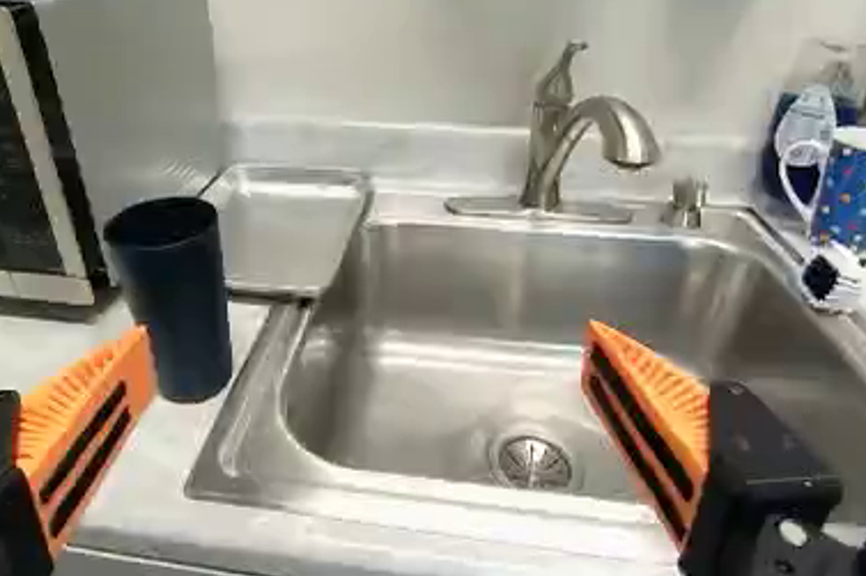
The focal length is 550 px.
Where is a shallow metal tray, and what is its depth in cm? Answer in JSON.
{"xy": [290, 235], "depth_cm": 72.6}
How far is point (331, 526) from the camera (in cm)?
39.0
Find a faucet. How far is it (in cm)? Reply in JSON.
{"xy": [550, 134], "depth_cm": 70.4}
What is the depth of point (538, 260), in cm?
75.5
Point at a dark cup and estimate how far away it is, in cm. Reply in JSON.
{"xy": [171, 308], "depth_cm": 43.8}
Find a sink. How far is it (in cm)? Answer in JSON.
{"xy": [400, 333], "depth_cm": 81.3}
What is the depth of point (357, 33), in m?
0.80
